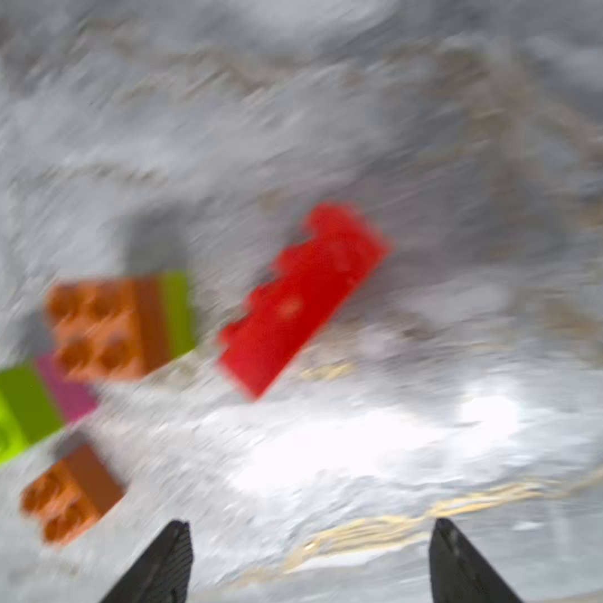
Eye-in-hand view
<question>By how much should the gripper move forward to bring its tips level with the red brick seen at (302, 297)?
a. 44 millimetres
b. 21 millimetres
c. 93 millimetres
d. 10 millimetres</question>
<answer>a.</answer>
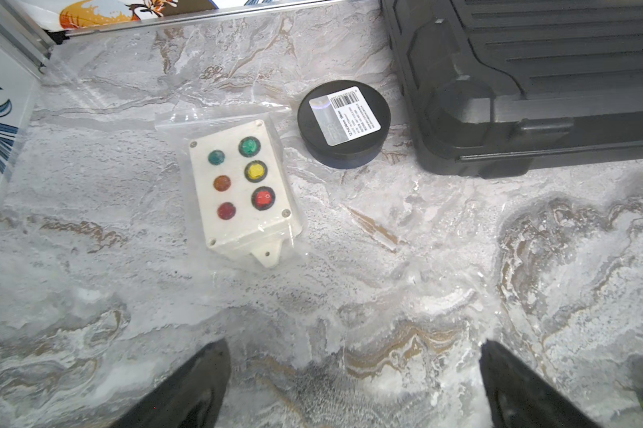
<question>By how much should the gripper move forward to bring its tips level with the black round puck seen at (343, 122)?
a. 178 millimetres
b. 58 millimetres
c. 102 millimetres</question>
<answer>a.</answer>
